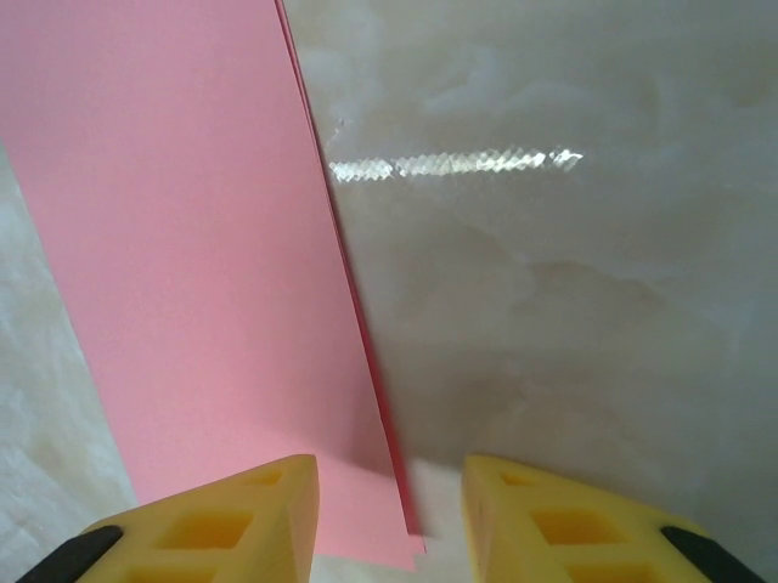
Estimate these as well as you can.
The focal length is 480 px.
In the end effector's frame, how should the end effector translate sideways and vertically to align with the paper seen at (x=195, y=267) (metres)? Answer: 0.044 m left and 0.031 m up
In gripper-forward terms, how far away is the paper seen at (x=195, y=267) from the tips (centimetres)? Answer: around 3.2 cm
